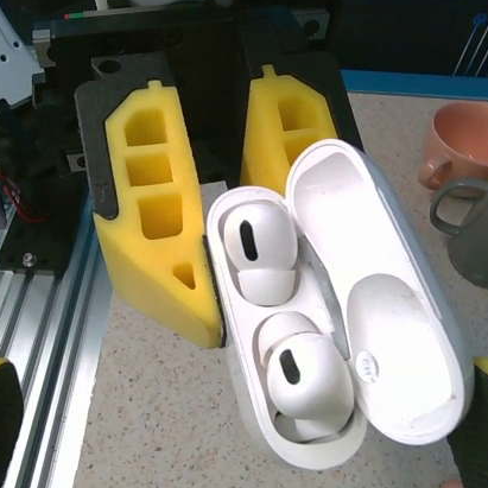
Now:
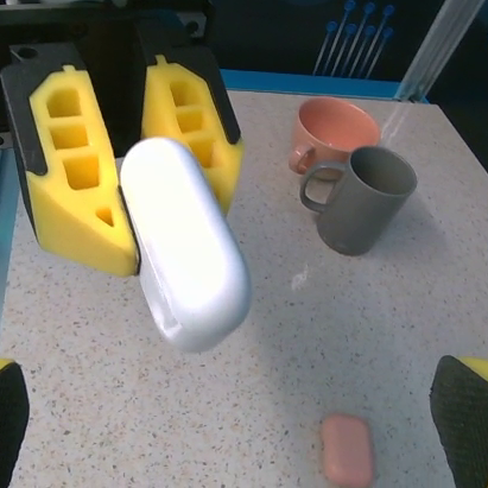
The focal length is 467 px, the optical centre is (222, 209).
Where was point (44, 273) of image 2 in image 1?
hidden
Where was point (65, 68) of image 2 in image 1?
[151, 84]
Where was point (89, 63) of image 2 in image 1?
[183, 75]
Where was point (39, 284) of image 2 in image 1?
hidden
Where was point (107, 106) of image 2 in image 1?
[203, 126]
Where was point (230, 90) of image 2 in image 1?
[354, 94]
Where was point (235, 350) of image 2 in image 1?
hidden
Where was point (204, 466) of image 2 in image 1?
out of view
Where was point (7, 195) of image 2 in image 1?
hidden
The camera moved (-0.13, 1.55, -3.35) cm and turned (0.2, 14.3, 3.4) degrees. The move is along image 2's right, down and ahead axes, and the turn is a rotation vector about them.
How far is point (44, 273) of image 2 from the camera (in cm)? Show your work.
In image 1: hidden, so can't triangulate
Depth ≈ 47.8 cm
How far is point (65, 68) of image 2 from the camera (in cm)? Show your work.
In image 1: (151, 84)
Lens distortion: small
Corrected for the turn = (151, 84) rotated by (-0.2, -14.3, -3.4) degrees = (16, 85)
Shift in x = 16 - 65 = -49 px
Pixels from centre = 16 - 222 = -206 px
Depth = (focal length · move right - pixels from centre · move ahead) / shift = (467 · (-0.13) - (-206) · (-3.35)) / (-49) = (-60.71 - 690.1) / (-49) = -750.81 / (-49) = 15.3 cm
